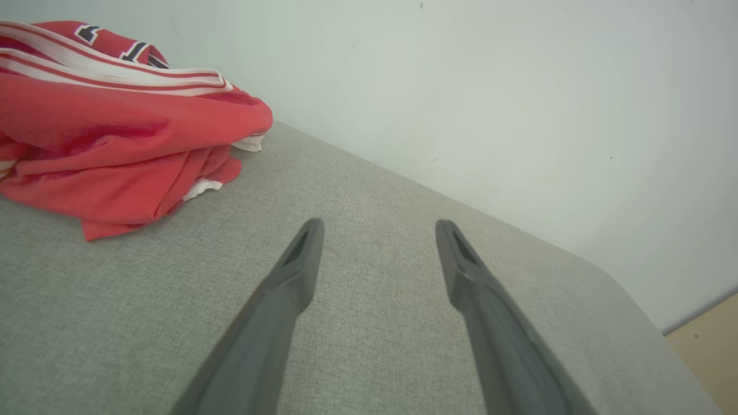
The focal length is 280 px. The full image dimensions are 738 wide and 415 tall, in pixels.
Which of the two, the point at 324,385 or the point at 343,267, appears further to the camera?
the point at 343,267

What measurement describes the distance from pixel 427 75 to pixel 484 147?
0.697 feet

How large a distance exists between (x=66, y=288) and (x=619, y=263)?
1208 millimetres

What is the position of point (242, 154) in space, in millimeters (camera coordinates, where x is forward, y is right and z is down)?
(304, -141, -72)

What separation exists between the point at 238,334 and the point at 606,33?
2.530 feet

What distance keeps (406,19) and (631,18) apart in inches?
17.13

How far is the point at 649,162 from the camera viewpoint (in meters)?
0.663

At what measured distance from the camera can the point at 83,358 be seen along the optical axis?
0.134 m

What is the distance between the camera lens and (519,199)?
71.9 cm

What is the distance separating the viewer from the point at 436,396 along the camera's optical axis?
202 mm

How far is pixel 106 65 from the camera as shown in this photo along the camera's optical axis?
0.692 ft

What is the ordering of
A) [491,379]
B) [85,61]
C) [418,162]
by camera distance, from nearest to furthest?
[491,379] < [85,61] < [418,162]

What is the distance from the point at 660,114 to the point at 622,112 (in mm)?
99

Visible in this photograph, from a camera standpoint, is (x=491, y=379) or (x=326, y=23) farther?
(x=326, y=23)

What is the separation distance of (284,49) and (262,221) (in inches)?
17.18

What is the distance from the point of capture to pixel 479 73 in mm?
552

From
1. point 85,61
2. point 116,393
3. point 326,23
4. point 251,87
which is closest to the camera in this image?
point 116,393

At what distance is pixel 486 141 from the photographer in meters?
0.632

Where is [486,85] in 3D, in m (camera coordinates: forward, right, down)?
(0.565, 0.239, -0.278)

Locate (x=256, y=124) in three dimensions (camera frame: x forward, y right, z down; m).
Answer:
(0.264, -0.109, -0.091)

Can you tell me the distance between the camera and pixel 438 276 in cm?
29.3

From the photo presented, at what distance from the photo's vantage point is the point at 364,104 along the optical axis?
58.3 centimetres

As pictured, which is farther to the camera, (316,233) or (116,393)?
(116,393)
